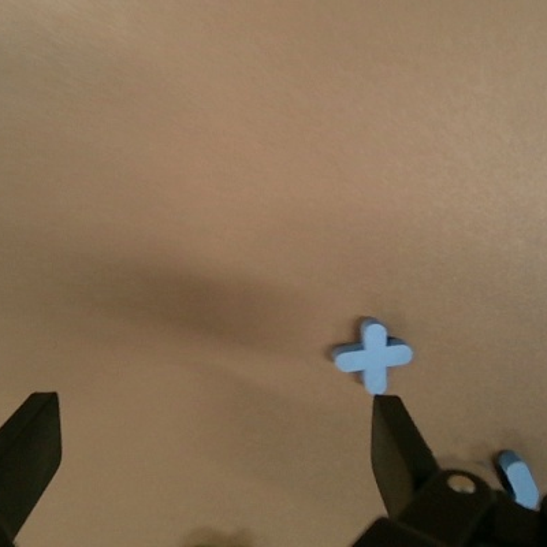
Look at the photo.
The blue cross-shaped letter at (379,352) sits 7.5 centimeters from the gripper's fingertips.
